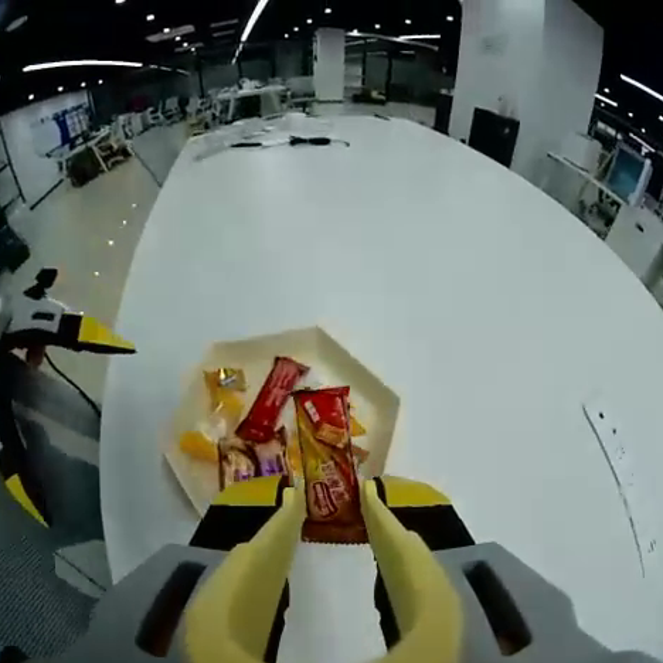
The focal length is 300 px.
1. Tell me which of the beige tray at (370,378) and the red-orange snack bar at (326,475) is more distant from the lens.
The beige tray.
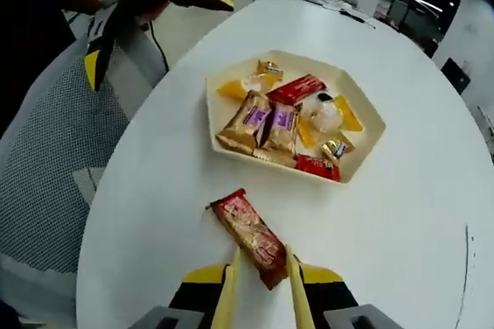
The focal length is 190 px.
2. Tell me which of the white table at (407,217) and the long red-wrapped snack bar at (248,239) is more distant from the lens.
The white table.
